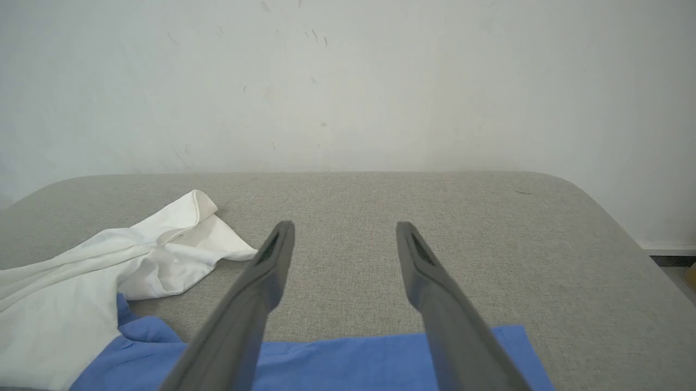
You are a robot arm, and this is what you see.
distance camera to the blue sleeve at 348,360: 20.9 centimeters
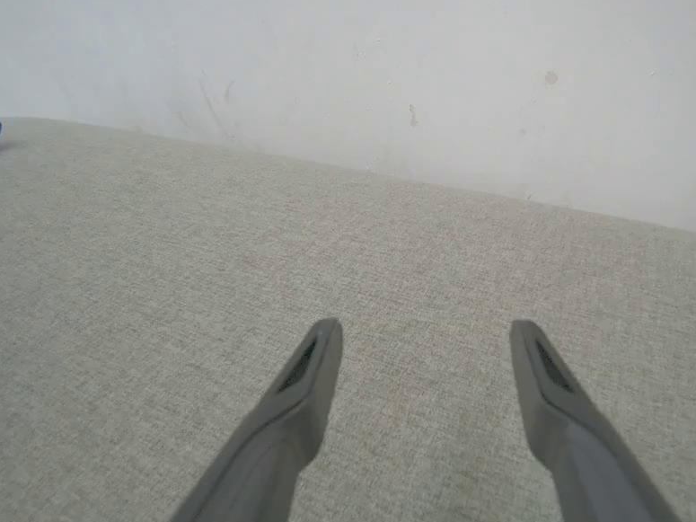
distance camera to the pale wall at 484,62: 36.3 centimeters
